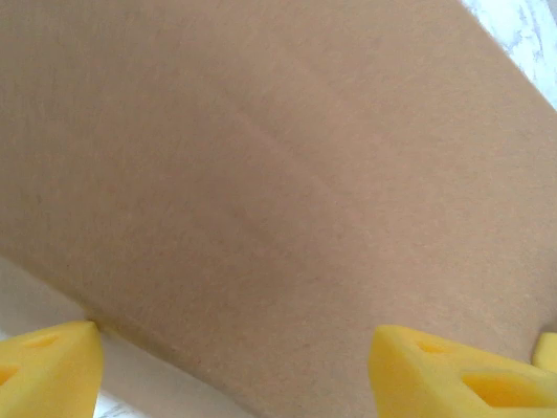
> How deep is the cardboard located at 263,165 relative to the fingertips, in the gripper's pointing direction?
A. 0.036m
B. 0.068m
A
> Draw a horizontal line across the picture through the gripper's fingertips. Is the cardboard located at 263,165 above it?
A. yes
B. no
A
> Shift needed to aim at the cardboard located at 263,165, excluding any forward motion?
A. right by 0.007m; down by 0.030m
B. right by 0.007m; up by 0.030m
B
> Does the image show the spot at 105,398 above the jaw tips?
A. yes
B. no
B
